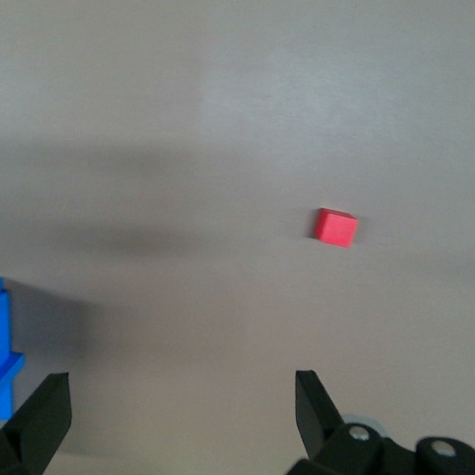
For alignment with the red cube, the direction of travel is right.
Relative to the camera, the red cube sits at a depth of 44 centimetres.
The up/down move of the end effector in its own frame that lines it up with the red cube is 4 centimetres up.
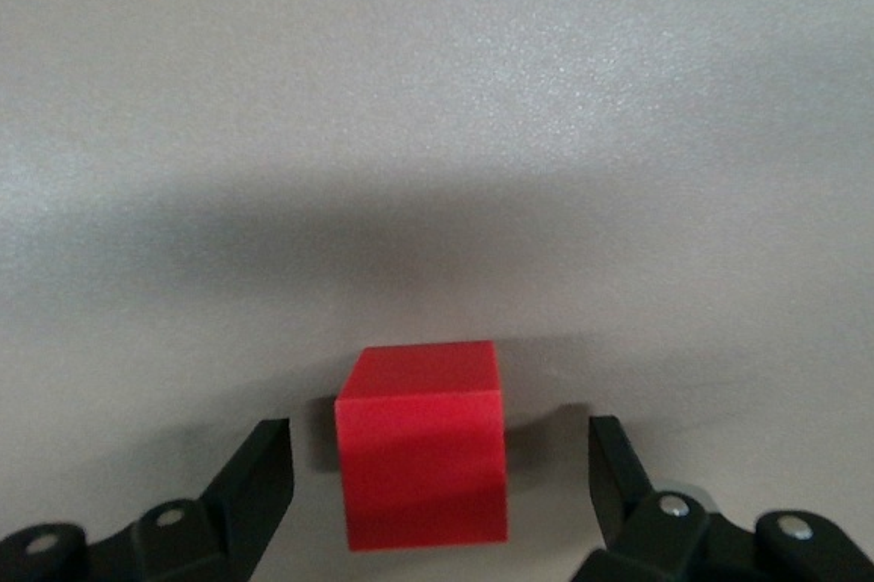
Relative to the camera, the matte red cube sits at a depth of 12 centimetres.
